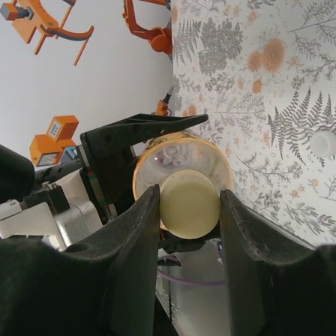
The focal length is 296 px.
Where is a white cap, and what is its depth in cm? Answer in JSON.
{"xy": [325, 143], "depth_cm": 36.0}
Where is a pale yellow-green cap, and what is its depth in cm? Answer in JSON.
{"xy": [190, 214], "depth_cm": 14.4}
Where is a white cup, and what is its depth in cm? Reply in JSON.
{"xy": [179, 155], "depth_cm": 17.4}
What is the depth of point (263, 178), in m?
0.477
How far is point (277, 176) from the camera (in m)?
0.445
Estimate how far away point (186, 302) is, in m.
0.865
